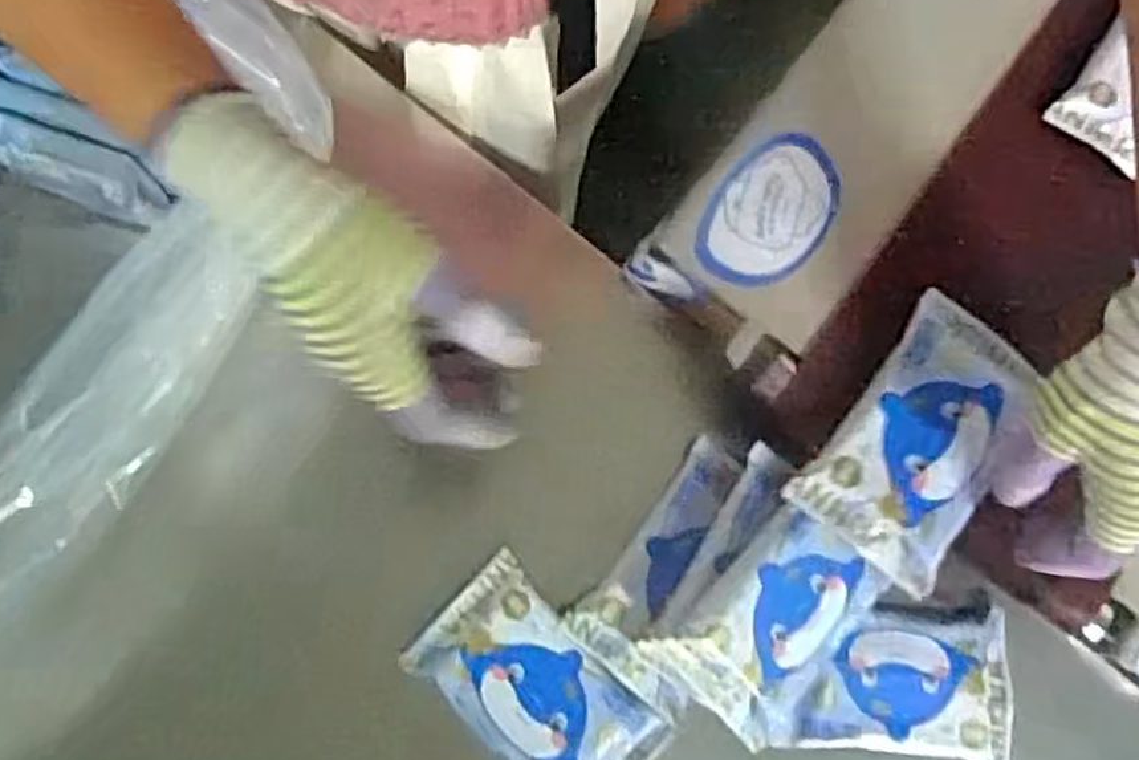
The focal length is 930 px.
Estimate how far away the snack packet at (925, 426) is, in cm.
49.6
